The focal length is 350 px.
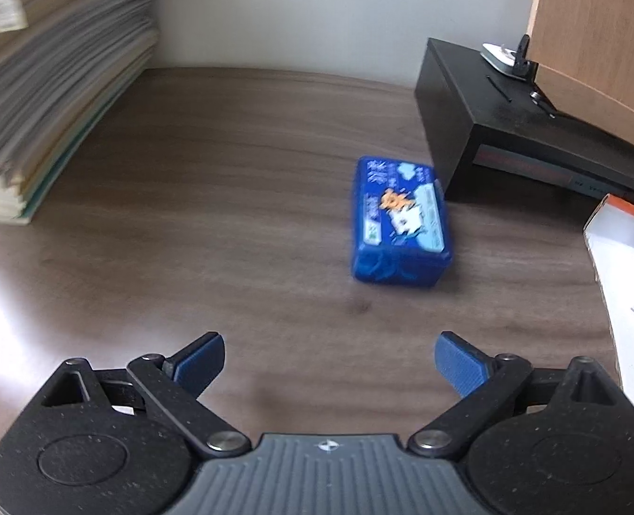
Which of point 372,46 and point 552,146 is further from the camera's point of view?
point 372,46

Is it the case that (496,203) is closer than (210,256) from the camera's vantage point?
No

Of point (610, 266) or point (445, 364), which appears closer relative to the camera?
point (445, 364)

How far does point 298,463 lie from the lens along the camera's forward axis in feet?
0.169

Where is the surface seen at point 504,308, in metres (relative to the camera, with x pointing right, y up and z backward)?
(0.128, -0.035, -0.213)

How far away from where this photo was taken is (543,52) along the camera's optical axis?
215mm

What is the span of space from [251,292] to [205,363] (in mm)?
87

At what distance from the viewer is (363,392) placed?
0.580ft

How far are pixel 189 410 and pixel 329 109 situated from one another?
1.077 feet

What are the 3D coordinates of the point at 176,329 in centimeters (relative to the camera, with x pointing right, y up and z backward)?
(-8.1, -4.2, -18.8)

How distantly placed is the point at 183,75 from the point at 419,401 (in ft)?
1.394

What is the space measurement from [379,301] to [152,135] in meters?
0.256

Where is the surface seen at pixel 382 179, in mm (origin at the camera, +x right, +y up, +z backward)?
(43, 52, -227)

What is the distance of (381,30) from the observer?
34.5 centimetres

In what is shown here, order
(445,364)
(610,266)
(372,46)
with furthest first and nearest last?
(372,46), (610,266), (445,364)

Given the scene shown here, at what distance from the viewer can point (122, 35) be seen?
28.7 cm

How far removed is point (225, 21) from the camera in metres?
0.349

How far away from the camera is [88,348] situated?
0.173m

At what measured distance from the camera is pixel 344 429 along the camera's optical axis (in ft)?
0.538

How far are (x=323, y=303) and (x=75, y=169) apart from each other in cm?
25.9

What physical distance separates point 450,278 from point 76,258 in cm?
26.4

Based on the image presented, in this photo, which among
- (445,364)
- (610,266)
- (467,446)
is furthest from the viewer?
(610,266)

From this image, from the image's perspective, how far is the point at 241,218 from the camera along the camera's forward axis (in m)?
0.240
